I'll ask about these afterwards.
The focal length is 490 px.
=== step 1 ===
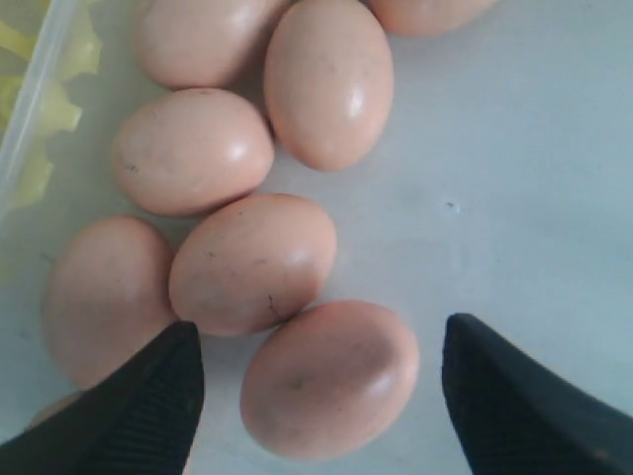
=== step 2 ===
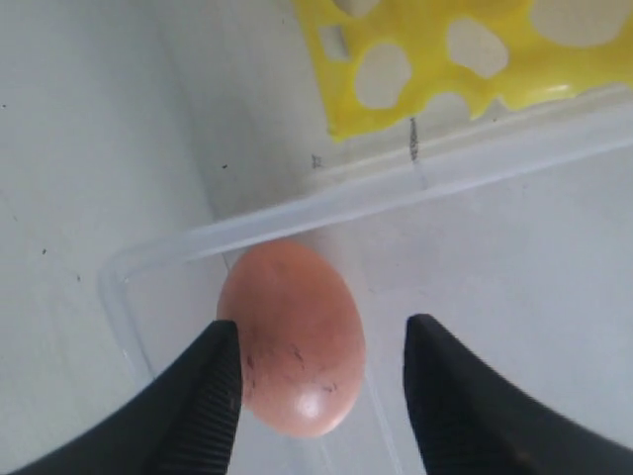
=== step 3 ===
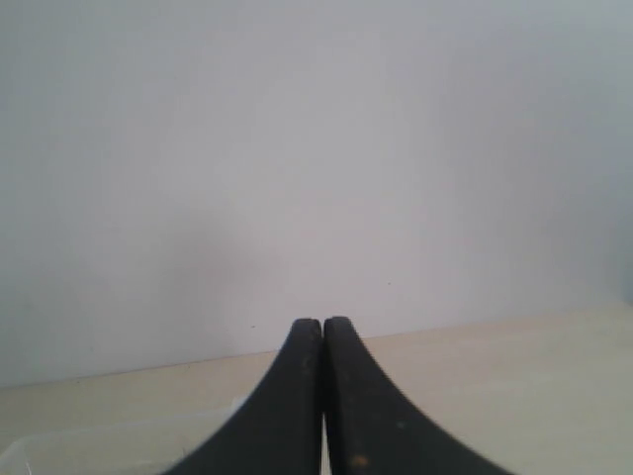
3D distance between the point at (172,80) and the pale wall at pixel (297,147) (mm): 175
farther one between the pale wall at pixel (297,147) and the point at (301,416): pale wall at pixel (297,147)
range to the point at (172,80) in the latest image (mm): 609
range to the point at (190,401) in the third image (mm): 629
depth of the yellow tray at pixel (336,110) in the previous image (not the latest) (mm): 138
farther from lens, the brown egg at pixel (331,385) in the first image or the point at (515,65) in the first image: point at (515,65) in the first image
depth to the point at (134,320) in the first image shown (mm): 159
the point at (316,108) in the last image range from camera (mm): 631
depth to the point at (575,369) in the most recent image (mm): 589
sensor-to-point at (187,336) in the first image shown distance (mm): 106
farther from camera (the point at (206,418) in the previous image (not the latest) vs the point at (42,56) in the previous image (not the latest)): point at (42,56) in the previous image (not the latest)
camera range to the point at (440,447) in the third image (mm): 66
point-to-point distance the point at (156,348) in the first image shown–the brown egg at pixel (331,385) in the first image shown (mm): 57
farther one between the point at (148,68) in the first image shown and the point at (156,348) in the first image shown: point at (148,68) in the first image shown
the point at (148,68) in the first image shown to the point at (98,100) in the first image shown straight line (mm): 38
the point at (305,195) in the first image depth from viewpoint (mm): 189
